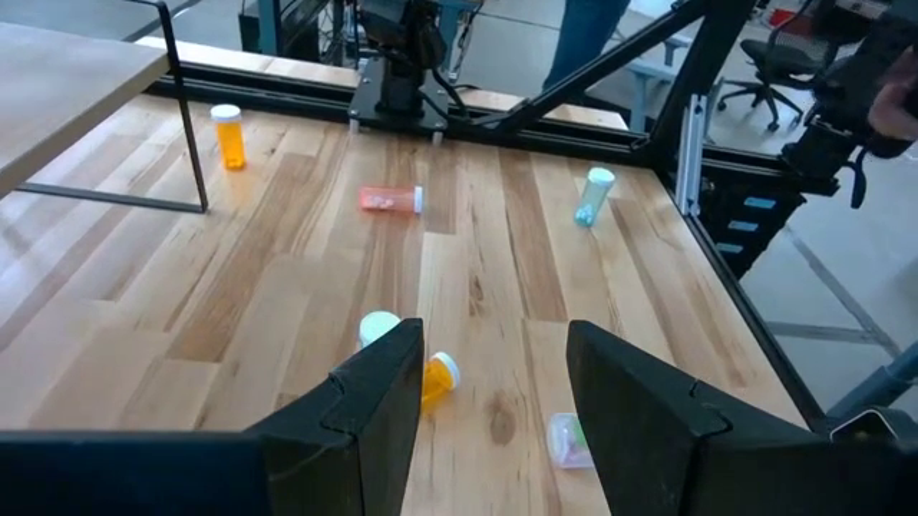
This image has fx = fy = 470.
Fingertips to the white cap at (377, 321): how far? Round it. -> About 20 centimetres.
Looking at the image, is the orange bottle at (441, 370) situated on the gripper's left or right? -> Left.
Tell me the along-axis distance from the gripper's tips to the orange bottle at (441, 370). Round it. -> About 18 centimetres.
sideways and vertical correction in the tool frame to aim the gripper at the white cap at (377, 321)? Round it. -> 6 centimetres left, then 8 centimetres down.
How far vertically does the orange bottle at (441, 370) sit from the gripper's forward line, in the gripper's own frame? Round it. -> 13 centimetres down.
